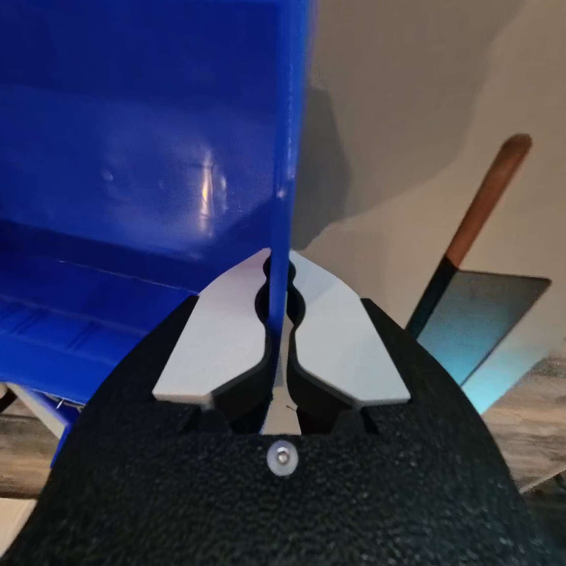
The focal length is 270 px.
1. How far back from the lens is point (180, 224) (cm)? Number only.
20
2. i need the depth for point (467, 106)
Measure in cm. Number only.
18
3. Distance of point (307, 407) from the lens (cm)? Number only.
8
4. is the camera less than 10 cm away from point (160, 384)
Yes.
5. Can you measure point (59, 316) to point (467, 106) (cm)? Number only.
33
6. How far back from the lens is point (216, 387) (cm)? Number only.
7
